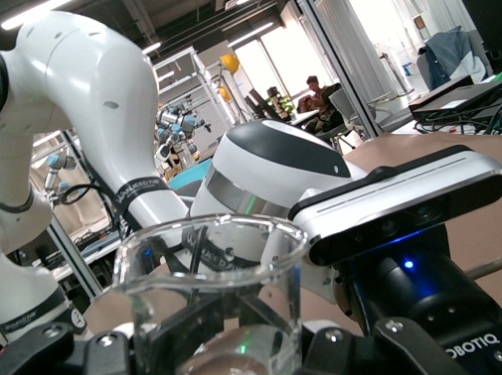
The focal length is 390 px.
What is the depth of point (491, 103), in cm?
103.4
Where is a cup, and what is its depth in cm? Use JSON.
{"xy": [210, 282], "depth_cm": 9.7}
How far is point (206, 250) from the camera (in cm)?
13.8
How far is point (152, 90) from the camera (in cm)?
45.0
